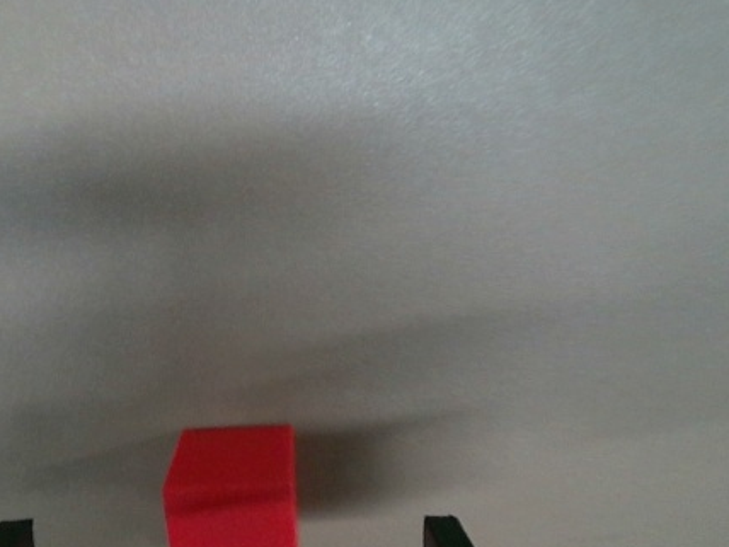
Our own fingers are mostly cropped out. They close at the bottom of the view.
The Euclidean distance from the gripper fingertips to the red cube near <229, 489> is 0.01 meters.
